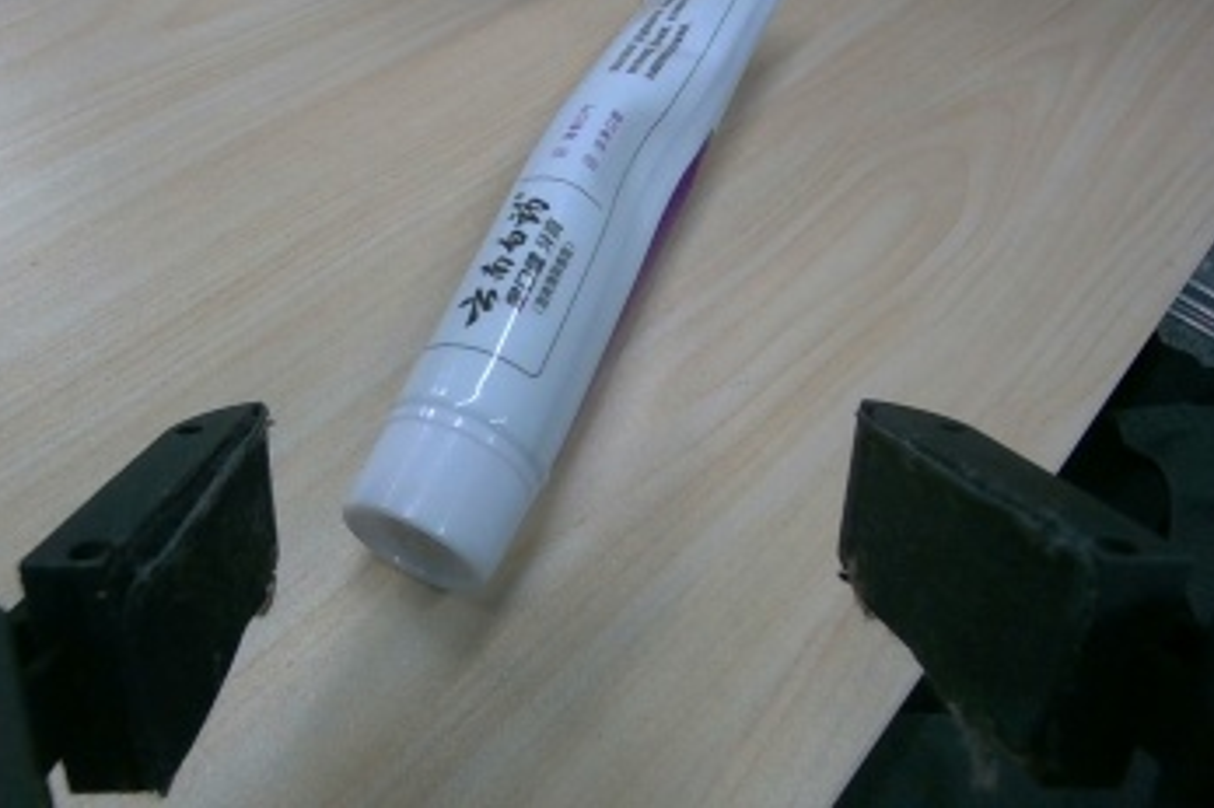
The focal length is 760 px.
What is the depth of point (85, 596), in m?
0.061
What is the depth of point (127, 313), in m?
0.160
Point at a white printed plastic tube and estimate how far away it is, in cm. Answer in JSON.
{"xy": [470, 438], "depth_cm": 11.9}
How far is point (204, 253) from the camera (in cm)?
17.1
